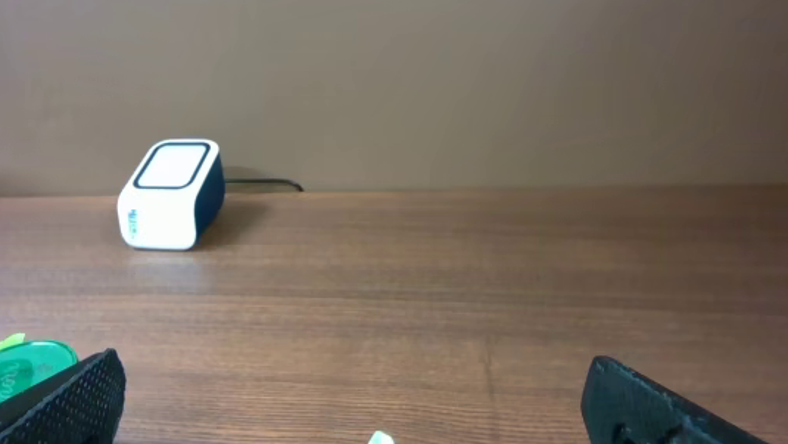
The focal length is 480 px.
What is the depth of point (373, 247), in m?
0.509
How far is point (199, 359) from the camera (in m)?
0.366
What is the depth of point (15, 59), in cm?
60.3
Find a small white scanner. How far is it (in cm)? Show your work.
Pixel: (170, 202)
Edges: (120, 194), (224, 194)
Size in pixels = 224 - 120 = 104 px
Physical size ~ 11.2 cm
Depth = focal length * physical size / size in pixels = 480 * 11.2 / 104 = 51.7 cm
